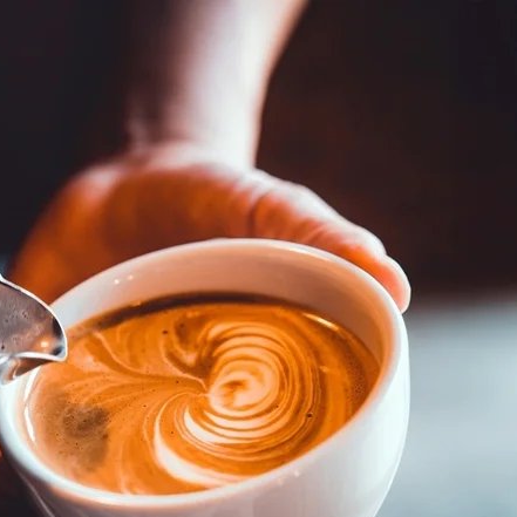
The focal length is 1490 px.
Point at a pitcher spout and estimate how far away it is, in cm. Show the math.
Location: (33, 337)
Edges: (31, 371), (35, 297)
Apparent size = √((35 − 31)² + (371 − 297)²) = 74 px
Actual size ≈ 1.8 cm
Distance = focal length × actual size / apparent size = 1490 × 1.8 / 74 = 36.2 cm
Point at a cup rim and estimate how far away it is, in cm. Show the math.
Location: (262, 481)
Edges: (5, 456), (395, 305)
Apparent size = √((395 − 5)² + (456 − 305)²) = 418 px
Actual size ≈ 10.2 cm
Distance = focal length × actual size / apparent size = 1490 × 10.2 / 418 = 36.4 cm
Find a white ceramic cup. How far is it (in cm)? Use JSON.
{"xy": [263, 507], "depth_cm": 33.6}
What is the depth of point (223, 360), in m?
0.40
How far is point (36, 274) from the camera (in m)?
0.53
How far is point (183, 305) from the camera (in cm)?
42.0
